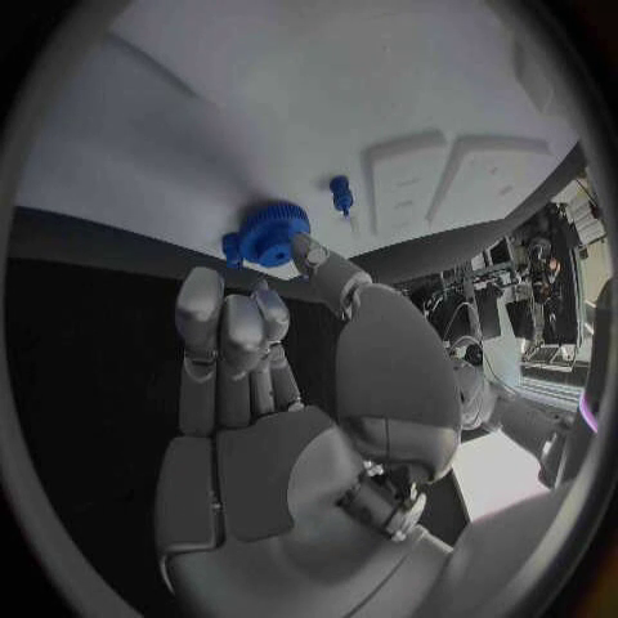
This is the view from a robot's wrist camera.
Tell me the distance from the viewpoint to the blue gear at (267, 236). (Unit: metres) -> About 0.13 metres from the camera.
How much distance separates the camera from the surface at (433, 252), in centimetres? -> 30 centimetres, roughly.
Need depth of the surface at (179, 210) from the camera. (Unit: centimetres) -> The surface at (179, 210) sits about 10 centimetres away.
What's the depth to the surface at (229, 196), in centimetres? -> I'd say 10 centimetres.
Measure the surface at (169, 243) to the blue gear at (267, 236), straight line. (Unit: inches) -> approx 4 inches
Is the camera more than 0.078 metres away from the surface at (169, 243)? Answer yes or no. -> yes
